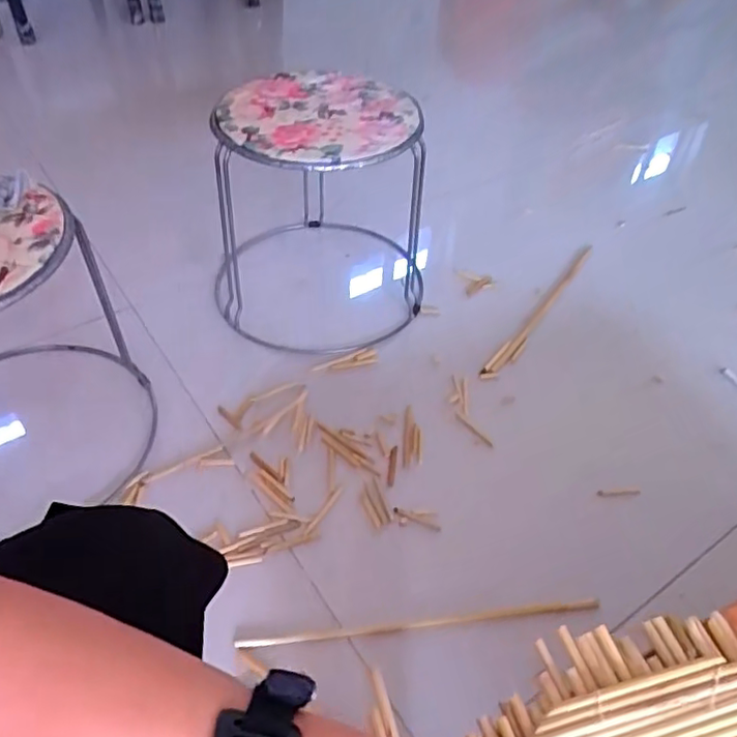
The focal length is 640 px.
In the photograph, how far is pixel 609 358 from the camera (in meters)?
1.017

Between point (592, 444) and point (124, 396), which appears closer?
point (592, 444)

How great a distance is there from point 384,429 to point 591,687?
19.47 inches

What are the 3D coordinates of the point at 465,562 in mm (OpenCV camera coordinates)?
(118, 237, 778)

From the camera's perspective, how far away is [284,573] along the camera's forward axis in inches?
29.11

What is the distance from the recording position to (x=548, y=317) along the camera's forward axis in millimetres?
1079

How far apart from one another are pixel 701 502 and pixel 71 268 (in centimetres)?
94.9

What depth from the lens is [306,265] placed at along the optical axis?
4.540 feet

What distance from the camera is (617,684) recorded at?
16.86 inches

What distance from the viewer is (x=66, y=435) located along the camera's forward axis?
105.6 cm

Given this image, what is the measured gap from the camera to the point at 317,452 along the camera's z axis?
33.90 inches

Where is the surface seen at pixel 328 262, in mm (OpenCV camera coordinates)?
(-86, -229, 1375)

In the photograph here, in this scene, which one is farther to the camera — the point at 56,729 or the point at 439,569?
the point at 439,569

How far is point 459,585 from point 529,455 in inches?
8.46

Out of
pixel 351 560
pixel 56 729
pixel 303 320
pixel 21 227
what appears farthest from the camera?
pixel 303 320

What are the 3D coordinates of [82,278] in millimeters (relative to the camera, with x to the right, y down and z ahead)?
(-437, -137, 975)

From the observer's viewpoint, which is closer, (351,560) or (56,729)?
(56,729)

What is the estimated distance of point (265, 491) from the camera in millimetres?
818

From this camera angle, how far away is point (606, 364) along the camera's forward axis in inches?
39.77

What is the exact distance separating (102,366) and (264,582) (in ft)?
1.513

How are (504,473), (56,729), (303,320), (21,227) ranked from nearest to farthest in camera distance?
(56,729) < (21,227) < (504,473) < (303,320)

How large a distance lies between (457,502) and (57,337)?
67.0cm

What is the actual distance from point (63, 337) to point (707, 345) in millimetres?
1046
